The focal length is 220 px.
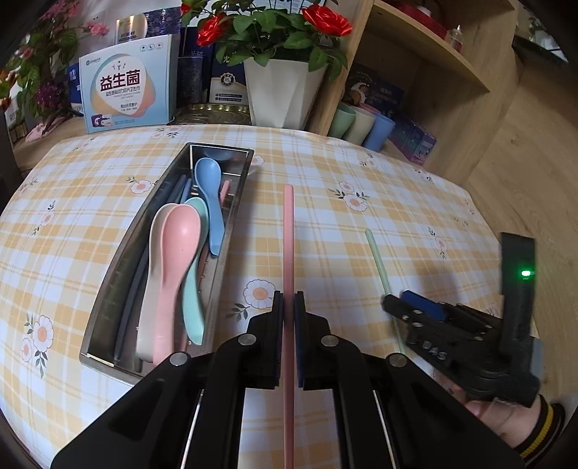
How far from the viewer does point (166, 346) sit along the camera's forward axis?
129 millimetres

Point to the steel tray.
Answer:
(231, 202)

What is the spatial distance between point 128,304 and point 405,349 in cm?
26.7

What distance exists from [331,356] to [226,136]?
40.5cm

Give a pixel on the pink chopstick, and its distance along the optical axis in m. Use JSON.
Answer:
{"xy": [288, 231], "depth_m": 0.153}

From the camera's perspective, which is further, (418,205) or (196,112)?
(196,112)

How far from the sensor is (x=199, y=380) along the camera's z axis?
64 mm

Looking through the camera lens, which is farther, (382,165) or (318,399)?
(382,165)

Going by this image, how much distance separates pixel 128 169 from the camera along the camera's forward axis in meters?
0.263

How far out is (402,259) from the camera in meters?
0.268

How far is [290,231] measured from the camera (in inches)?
6.04

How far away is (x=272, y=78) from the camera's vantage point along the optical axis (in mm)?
327

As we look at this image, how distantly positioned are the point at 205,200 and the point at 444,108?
74.0 cm

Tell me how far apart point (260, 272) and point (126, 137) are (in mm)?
396

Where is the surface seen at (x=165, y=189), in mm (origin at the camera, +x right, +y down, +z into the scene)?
(-134, -56, 216)

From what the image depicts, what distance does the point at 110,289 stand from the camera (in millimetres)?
127

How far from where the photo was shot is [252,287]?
0.652ft

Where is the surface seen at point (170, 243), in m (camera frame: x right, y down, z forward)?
(-0.102, 0.003, 0.176)

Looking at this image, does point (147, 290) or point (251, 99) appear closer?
point (147, 290)
